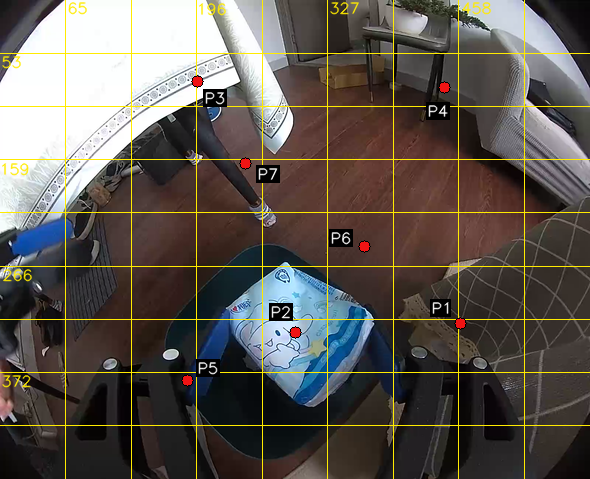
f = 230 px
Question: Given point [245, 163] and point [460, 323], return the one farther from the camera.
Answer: Point [245, 163]

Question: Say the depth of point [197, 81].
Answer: 0.213 m

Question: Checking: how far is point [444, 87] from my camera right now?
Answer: 0.889 m

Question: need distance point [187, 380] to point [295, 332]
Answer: 0.054 m

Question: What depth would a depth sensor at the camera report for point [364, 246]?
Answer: 0.582 m

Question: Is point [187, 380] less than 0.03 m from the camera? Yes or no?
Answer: No

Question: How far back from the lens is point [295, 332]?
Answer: 0.102 m

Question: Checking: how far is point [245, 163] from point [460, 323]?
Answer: 0.847 m

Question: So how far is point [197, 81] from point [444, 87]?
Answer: 1.461 m

